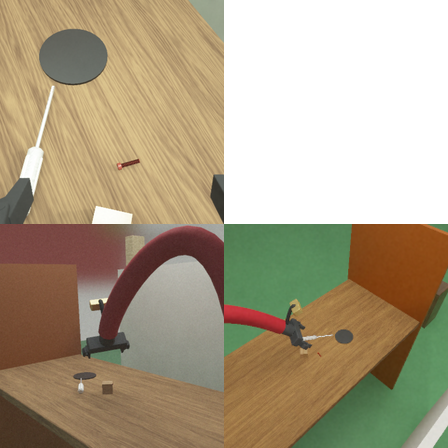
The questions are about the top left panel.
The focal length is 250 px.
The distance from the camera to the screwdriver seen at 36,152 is 26.4 centimeters.
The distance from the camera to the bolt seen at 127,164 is 27.4 centimeters.
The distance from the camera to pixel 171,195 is 26.8 centimeters.
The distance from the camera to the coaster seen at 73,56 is 33.3 centimeters.
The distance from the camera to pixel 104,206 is 26.0 centimeters.
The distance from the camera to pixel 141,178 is 27.4 centimeters.
